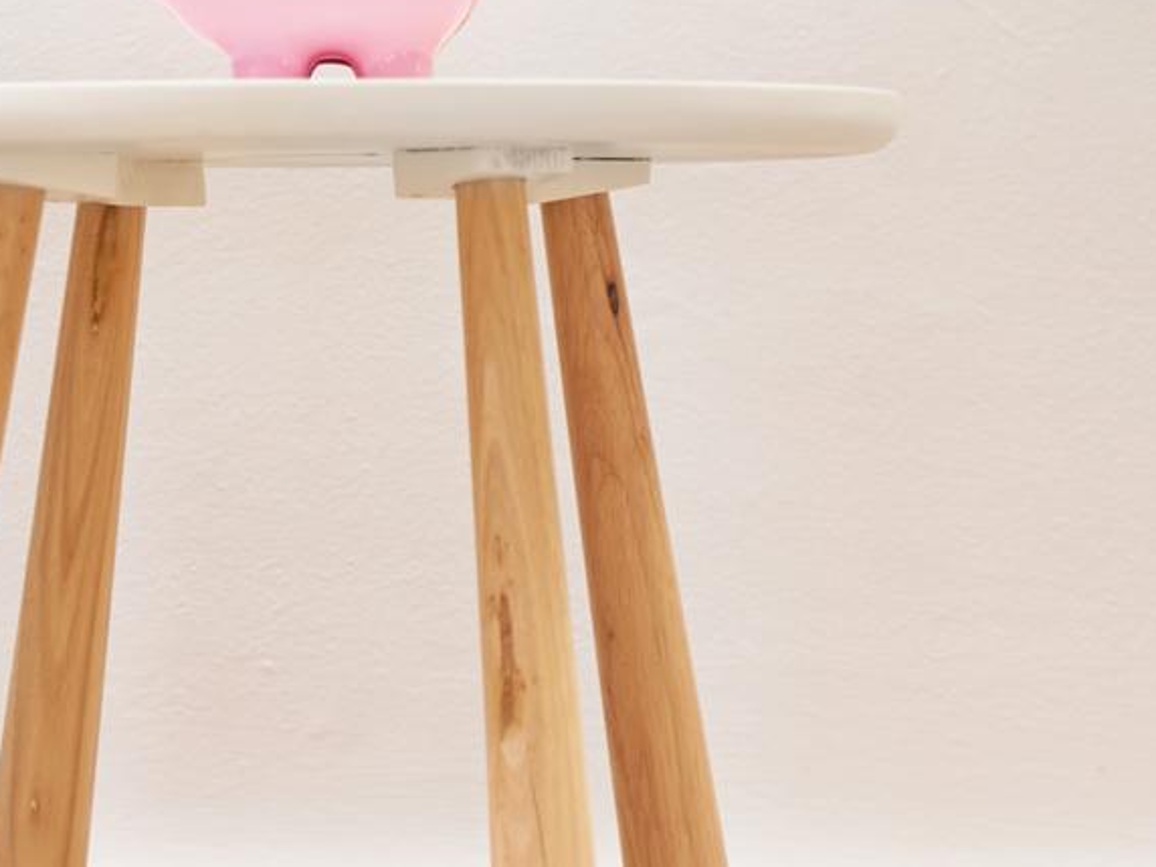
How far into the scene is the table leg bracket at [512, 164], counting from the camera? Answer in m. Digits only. 1.41
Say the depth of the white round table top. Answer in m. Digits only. 1.33
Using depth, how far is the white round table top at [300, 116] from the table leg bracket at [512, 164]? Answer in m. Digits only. 0.12
